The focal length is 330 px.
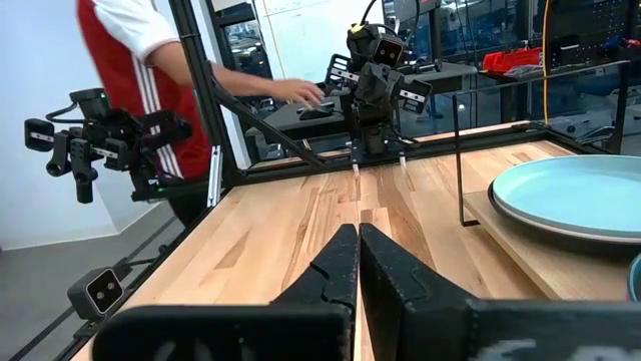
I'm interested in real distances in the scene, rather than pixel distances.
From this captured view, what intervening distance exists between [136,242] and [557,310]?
3.140 m

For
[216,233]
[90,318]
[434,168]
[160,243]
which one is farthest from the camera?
[160,243]

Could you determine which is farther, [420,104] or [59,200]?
[59,200]

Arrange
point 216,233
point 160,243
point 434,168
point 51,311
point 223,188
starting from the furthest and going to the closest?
point 160,243 → point 51,311 → point 223,188 → point 434,168 → point 216,233

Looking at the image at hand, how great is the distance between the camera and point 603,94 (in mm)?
3173

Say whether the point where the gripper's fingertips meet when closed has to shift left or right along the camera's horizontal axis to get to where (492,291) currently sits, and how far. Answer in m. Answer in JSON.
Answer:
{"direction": "right", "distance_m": 0.158}

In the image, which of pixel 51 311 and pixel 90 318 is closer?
pixel 90 318

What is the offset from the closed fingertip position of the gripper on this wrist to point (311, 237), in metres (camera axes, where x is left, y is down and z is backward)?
(0.035, 0.068, -0.398)

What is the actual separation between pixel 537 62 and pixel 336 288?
292.3 cm

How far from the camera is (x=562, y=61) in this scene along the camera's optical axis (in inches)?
82.02

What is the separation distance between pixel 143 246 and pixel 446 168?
8.532ft

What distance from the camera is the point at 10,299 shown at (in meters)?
2.178

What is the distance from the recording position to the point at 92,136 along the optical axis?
29.07 inches

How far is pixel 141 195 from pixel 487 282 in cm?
83.8

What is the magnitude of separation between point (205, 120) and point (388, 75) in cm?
43.9

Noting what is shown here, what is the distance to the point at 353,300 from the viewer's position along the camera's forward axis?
0.061 metres

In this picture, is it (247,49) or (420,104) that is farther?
(247,49)

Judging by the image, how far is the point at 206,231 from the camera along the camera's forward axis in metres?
0.597

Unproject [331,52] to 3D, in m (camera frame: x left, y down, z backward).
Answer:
(-0.034, -1.271, -3.212)

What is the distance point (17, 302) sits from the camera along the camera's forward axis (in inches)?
84.06

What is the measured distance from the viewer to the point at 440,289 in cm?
6.3

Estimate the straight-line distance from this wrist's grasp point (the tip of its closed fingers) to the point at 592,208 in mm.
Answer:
335

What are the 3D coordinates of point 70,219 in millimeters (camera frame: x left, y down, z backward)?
(2281, 333, -2860)

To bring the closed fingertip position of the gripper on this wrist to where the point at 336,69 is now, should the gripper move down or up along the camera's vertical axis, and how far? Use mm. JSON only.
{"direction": "up", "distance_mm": 216}

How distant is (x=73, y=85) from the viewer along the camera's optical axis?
98.31 inches

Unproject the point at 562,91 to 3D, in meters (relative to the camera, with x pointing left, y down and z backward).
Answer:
(-2.386, -0.911, -3.281)

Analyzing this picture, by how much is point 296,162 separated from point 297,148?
63 millimetres
